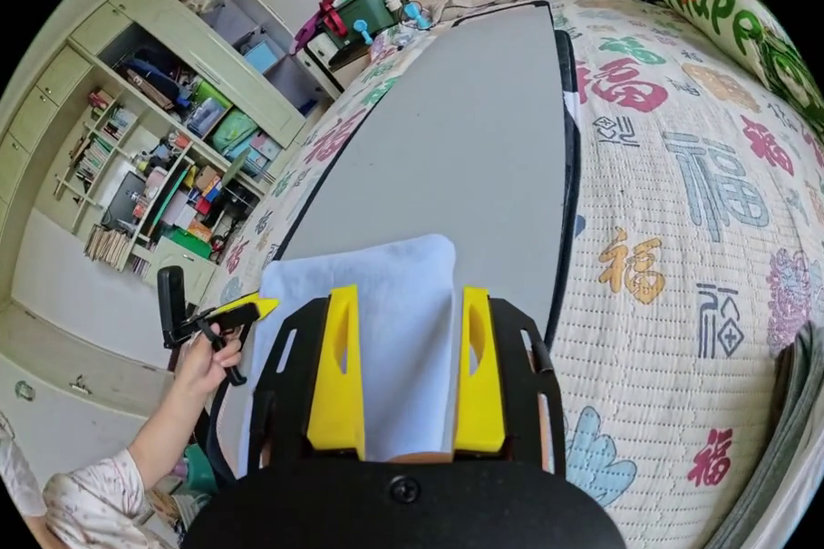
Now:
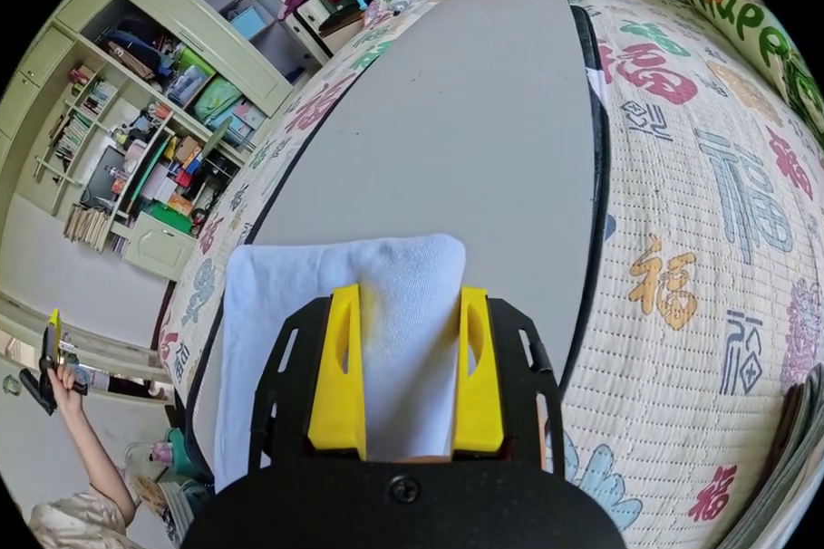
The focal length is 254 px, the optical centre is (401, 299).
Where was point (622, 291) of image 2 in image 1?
[592, 275]
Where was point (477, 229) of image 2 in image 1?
[469, 237]
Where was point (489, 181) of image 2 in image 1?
[479, 198]
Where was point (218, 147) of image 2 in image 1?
[237, 177]
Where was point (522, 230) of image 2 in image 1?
[506, 235]
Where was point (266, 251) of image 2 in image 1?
[295, 263]
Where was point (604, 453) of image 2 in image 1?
[590, 414]
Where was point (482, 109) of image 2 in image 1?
[474, 138]
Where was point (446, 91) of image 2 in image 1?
[444, 125]
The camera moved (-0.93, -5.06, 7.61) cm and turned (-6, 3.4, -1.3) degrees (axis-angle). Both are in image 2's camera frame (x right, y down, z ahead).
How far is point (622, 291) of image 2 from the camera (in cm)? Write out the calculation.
Match in image 1: (592, 275)
Lens distortion: too large to triangulate
Estimated depth ≈ 23.7 cm
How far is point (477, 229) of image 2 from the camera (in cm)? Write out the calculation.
Match in image 1: (469, 237)
Lens distortion: small
Corrected for the turn = (469, 237) rotated by (6, -3.4, 1.3) degrees = (457, 211)
Parallax in x = 457 − 477 = -20 px
Pixels from centre = 457 − 401 = 56 px
Depth = (focal length × move right − pixels from centre × move ahead) / parallax = (254 × (-0.93) − 56 × 7.61) / (-20) = (-236.22 − 426.16) / (-20) = -662.38 / (-20) = 33.1 cm
